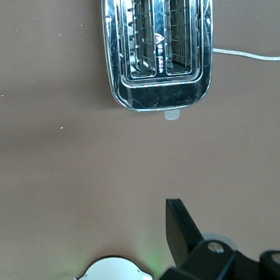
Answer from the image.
What's the left-right, up-down, front-back correction to get the jaws on the toaster at (157,18)?
a) right 9.7cm, up 13.8cm, forward 26.9cm
b) left 9.7cm, up 13.8cm, forward 26.9cm
c) right 9.7cm, down 13.8cm, forward 26.9cm
d) left 9.7cm, down 13.8cm, forward 26.9cm
-> a
